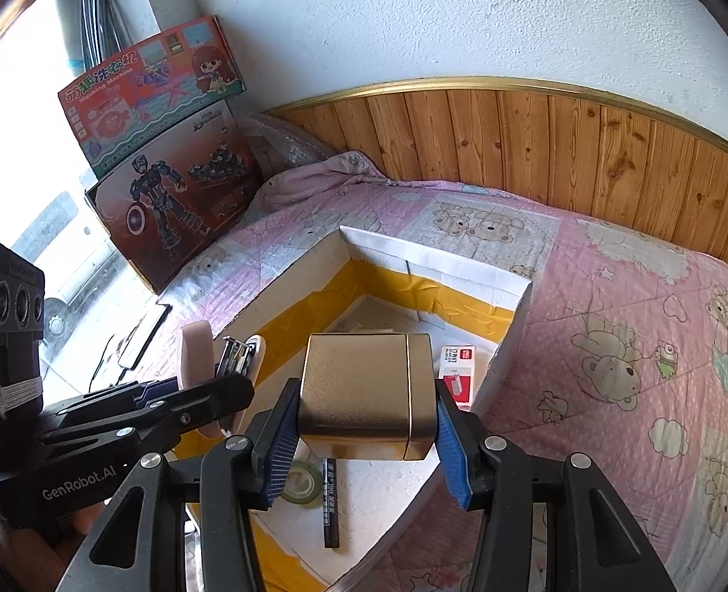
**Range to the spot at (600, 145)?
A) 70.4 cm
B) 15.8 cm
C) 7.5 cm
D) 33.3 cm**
D) 33.3 cm

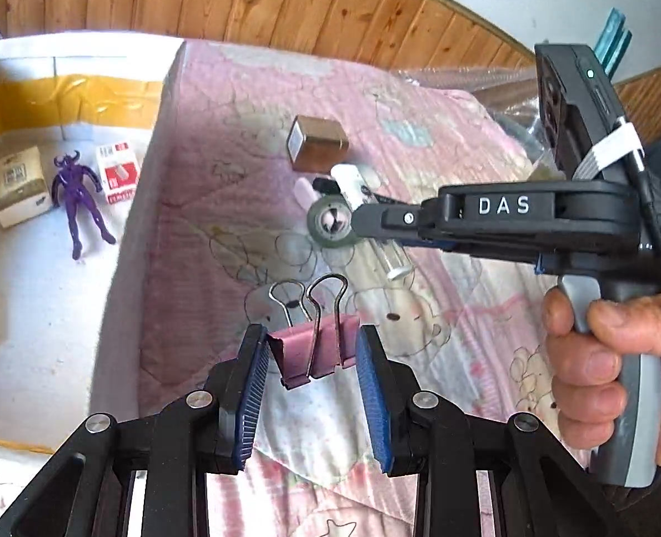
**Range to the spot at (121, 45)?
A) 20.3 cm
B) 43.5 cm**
A) 20.3 cm

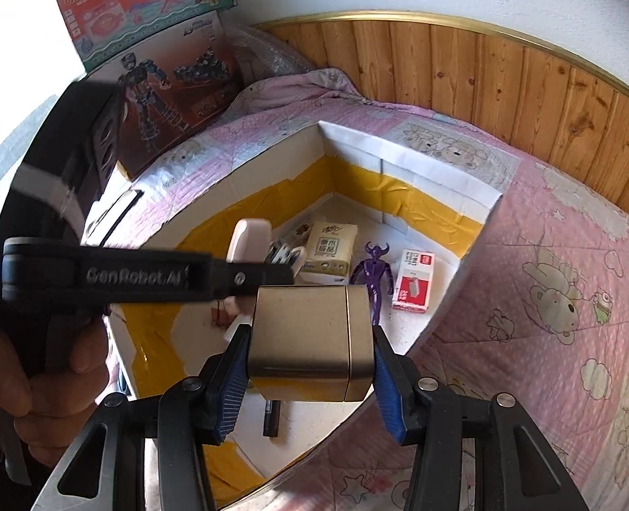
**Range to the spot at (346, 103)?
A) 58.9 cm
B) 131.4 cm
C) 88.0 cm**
A) 58.9 cm

